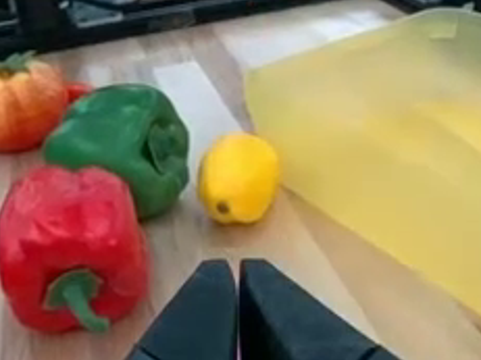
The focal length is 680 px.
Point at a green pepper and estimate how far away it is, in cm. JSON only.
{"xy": [123, 134], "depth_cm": 38.3}
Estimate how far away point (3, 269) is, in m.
0.313
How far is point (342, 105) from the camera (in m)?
0.478
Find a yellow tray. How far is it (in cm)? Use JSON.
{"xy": [427, 119], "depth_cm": 48.2}
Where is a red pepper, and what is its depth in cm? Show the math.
Location: (71, 248)
Endpoints: (70, 171), (70, 327)
Size in the image = 327 - 171 = 156 px
Physical size ~ 7.6 cm
Distance from the camera = focal length * physical size / size in the image = 680 * 7.6 / 156 = 33.1 cm
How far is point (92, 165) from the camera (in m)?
0.383
